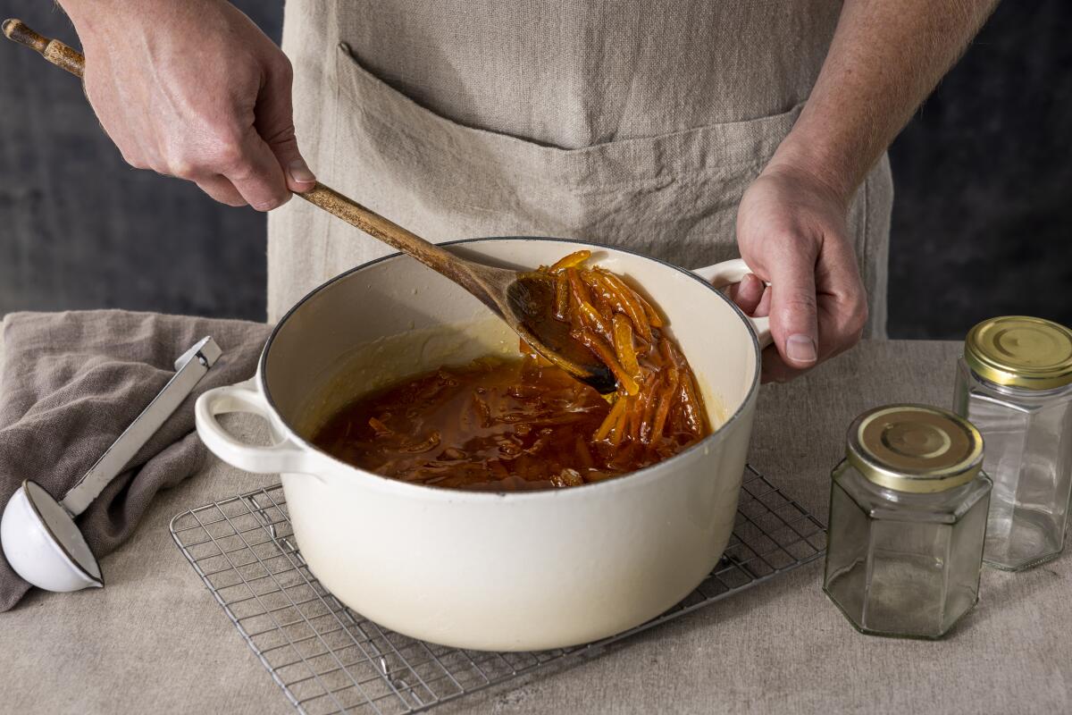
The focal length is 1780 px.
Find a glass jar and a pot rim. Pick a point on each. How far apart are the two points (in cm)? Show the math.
Glass jar: at (908, 522), depth: about 85.3 cm
Pot rim: at (540, 493), depth: about 78.5 cm
Difference in the image plane: about 17.7 cm
Depth difference = 85.3 - 78.5 = 6.8 cm
Distance = sqrt(difference in the image plane^2 + depth difference^2) = sqrt(17.7^2 + 6.8^2) = 19.0 cm
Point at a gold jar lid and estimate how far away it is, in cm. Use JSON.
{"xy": [915, 448], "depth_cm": 85.1}
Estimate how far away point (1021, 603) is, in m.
0.910
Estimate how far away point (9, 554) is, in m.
0.914
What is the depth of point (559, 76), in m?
1.106
